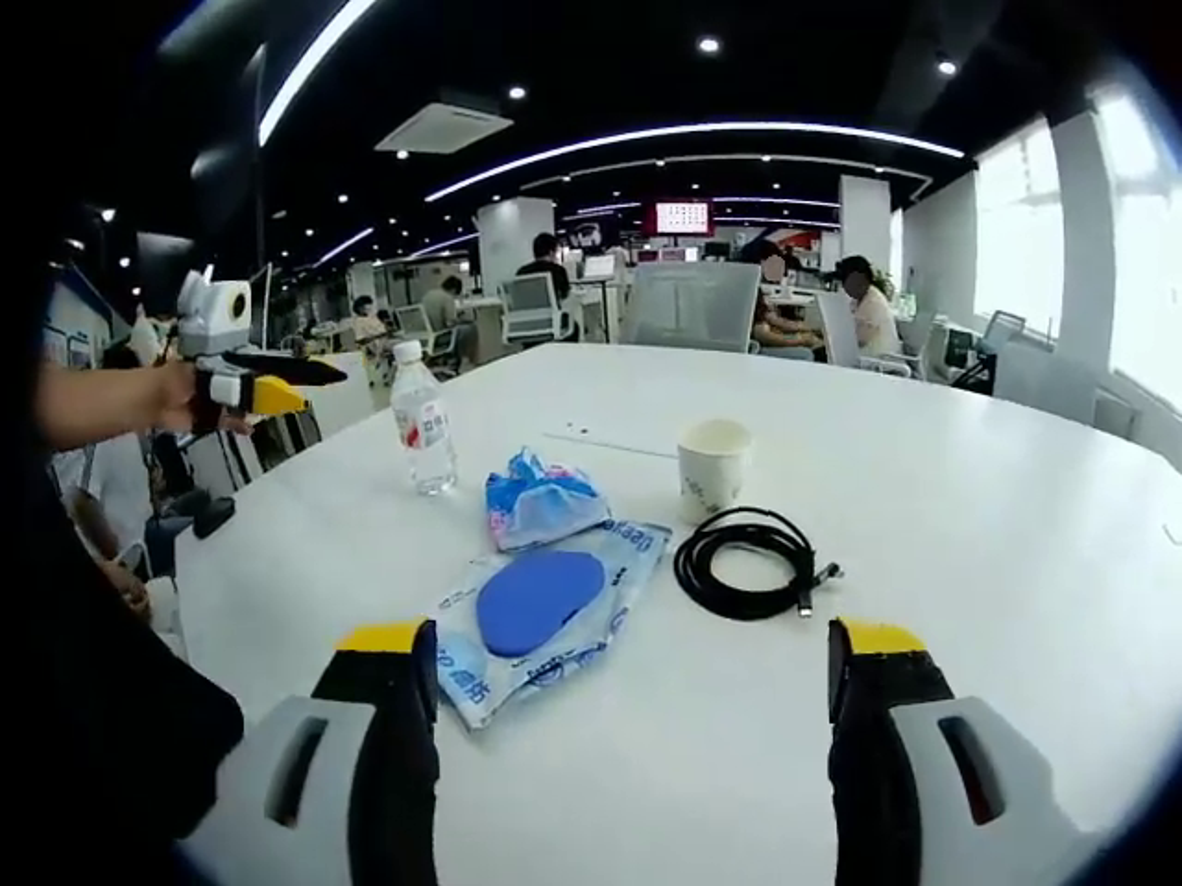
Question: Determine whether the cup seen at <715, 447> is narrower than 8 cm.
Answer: Yes.

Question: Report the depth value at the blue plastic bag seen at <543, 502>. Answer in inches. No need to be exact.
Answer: 13 in.

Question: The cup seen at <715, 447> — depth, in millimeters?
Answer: 356 mm.

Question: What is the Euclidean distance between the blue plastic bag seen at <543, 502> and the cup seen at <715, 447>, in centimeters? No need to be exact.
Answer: 16 cm.

